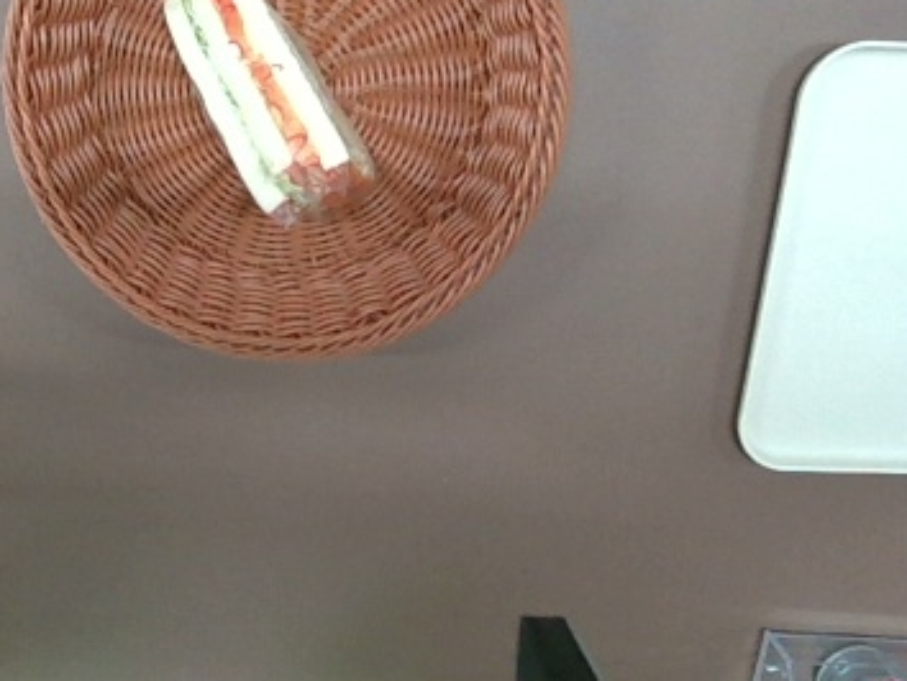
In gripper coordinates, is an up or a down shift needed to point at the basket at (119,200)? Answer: The gripper should go up.
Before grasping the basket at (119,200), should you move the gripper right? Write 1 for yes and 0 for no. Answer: 0
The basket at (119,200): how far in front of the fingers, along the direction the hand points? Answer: About 422 millimetres along the axis.
